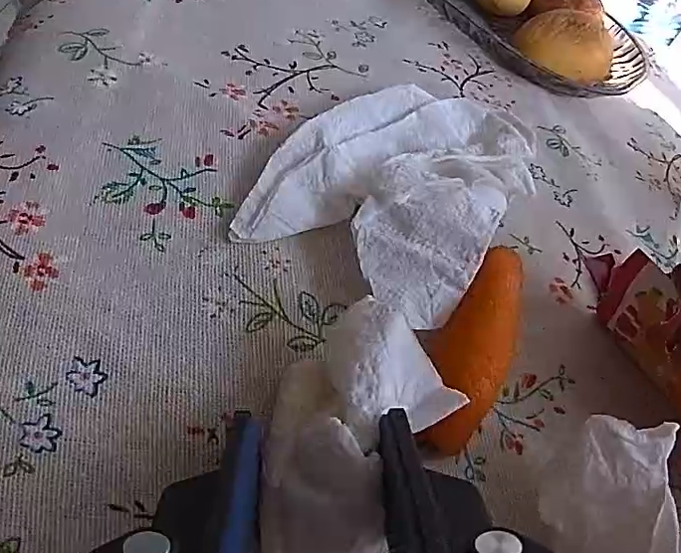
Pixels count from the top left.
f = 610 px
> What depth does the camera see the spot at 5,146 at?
0.16 metres
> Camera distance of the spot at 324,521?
0.11 metres
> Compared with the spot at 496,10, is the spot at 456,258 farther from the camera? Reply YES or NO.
NO
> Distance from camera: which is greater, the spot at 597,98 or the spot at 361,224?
The spot at 597,98
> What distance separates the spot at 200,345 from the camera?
0.14 metres
